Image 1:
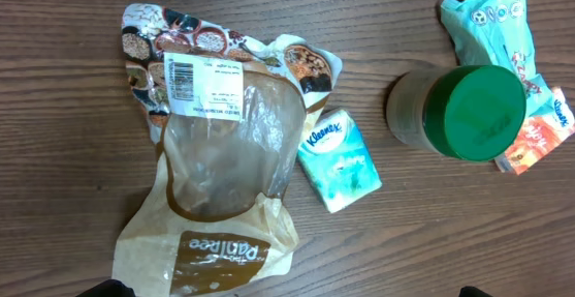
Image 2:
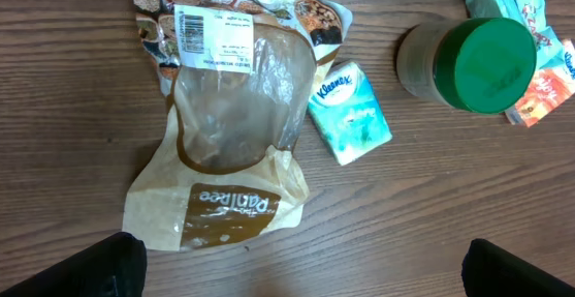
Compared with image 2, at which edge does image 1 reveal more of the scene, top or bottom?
top
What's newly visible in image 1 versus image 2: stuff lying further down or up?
up
